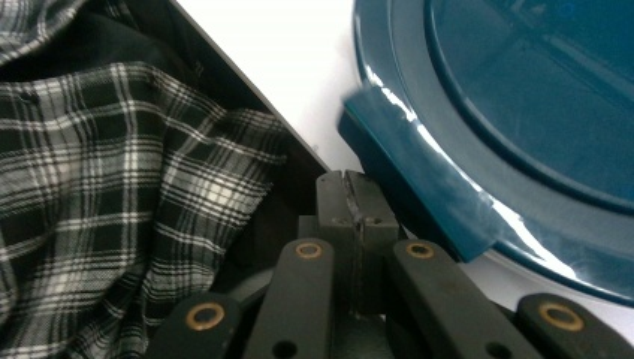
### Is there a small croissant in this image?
no

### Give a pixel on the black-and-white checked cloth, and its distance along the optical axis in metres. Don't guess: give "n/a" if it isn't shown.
(x=112, y=186), 0.23 m

